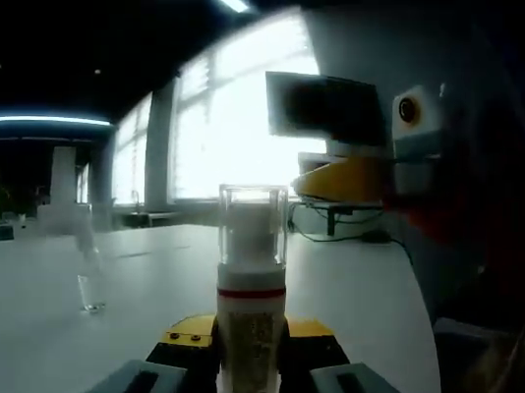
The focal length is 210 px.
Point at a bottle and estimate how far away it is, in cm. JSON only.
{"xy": [253, 211], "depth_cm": 8.2}
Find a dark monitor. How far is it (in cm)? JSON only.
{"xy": [329, 108], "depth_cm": 82.9}
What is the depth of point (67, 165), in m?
3.468
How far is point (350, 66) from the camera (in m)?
0.912
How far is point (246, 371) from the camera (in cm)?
8.1
